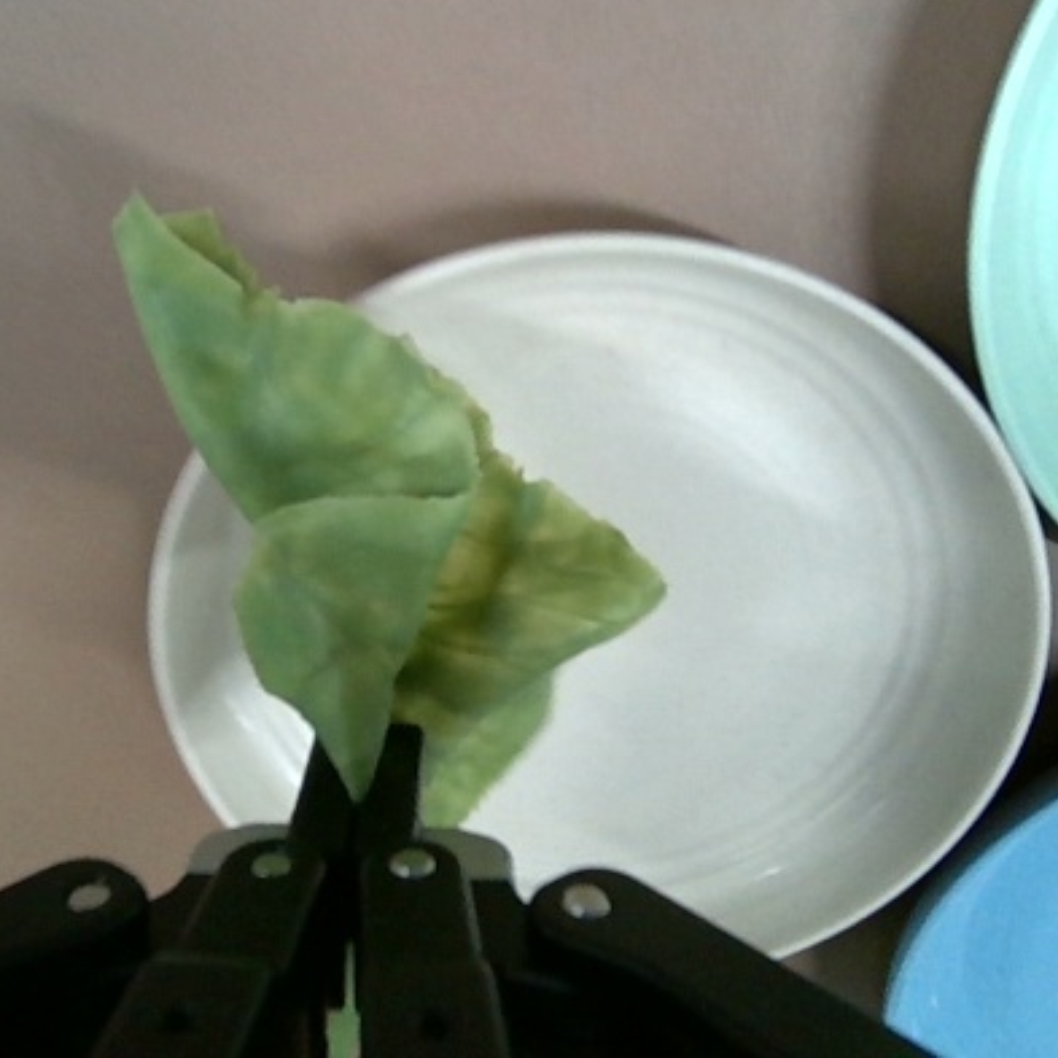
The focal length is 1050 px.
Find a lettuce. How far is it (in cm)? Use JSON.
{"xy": [421, 580], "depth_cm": 14.4}
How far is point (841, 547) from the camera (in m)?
0.232
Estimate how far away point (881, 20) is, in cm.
20.4
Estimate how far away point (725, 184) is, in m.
0.218
